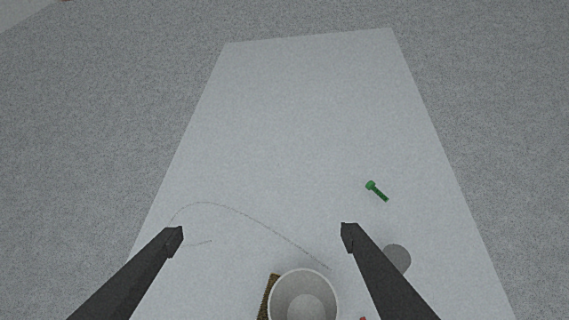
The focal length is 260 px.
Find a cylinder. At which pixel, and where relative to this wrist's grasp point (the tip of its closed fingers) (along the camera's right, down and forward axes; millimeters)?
(398, 257), offset (163, 93, 209)

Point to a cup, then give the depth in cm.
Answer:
(303,297), 39.0 cm

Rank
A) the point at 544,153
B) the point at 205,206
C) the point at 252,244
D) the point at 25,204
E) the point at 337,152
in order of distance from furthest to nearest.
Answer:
1. the point at 25,204
2. the point at 544,153
3. the point at 337,152
4. the point at 205,206
5. the point at 252,244

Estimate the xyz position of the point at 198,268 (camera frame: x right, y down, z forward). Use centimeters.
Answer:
(-14.9, 18.7, 44.3)

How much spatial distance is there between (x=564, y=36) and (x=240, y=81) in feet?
8.374

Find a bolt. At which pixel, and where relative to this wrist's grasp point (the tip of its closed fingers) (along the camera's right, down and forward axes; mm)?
(263, 307), offset (-19, 176, 238)

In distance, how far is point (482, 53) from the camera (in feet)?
6.181

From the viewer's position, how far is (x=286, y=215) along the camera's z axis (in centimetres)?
48.6

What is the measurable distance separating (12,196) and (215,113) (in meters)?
1.746

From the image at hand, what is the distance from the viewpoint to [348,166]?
0.540m

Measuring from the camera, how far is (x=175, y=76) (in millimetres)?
2246

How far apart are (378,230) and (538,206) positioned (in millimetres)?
1168

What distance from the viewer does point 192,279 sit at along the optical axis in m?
0.432

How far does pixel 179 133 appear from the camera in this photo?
5.735ft

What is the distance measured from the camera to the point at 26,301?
114.4 cm

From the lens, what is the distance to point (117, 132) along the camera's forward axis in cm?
184.9

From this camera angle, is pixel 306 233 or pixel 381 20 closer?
pixel 306 233

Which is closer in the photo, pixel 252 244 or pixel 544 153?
pixel 252 244

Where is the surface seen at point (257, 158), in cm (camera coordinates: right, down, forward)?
(-6.2, -0.3, 58.7)

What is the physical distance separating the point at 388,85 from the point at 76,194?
176.6 centimetres
